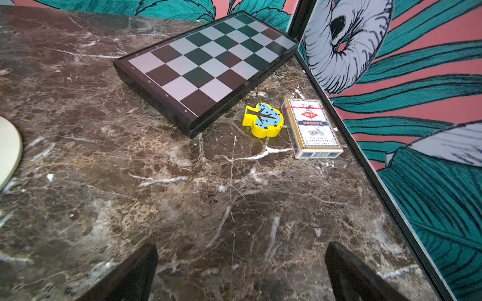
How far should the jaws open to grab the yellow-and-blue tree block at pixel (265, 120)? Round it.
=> 2 in.
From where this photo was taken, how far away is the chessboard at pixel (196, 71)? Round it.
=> 9 in.
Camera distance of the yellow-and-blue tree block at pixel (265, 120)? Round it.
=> 9 in.
